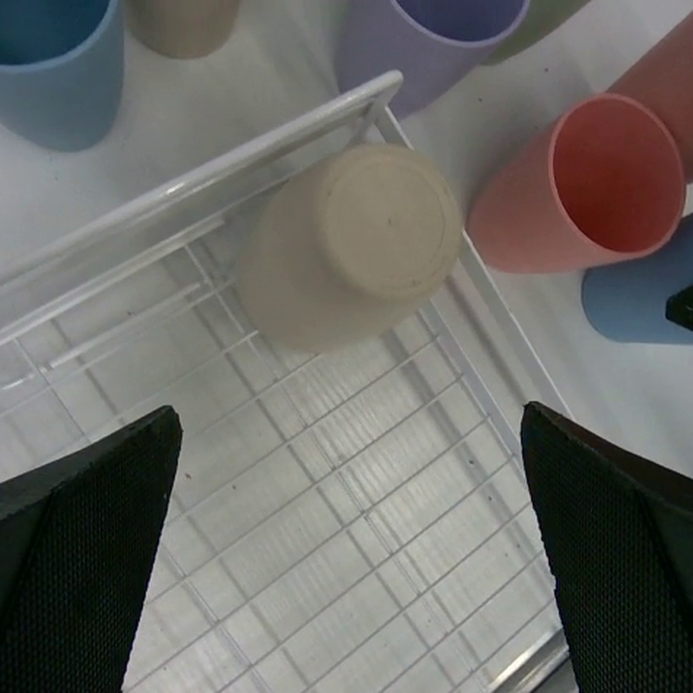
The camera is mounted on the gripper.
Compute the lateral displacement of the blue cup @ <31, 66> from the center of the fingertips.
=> 11.0 centimeters left.
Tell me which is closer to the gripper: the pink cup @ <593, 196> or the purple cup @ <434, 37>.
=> The purple cup.
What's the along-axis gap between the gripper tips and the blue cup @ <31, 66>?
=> 12.0 centimeters.
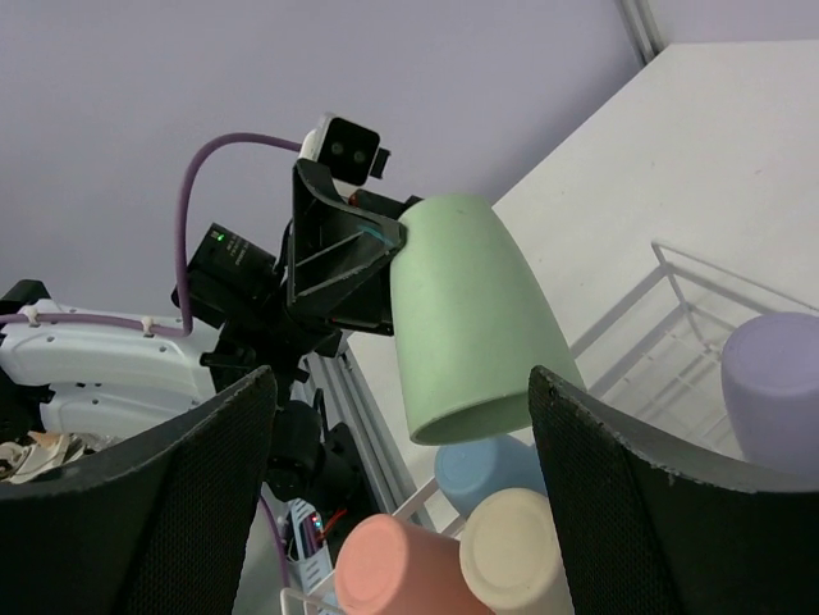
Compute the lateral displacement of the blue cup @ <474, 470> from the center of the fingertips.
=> 4.6 centimeters right.
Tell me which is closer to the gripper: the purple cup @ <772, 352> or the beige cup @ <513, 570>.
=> The beige cup.
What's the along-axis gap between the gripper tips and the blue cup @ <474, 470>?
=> 5.0 centimeters.
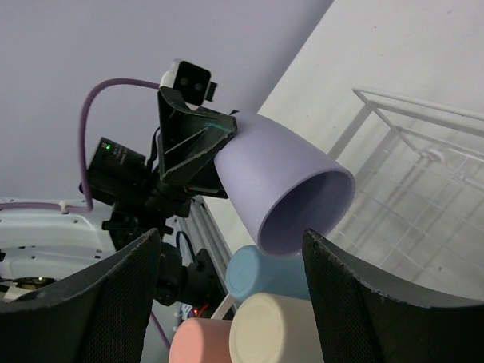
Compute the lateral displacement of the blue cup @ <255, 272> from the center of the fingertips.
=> 2.1 centimeters right.
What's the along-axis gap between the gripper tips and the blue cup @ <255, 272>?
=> 5.1 centimeters.
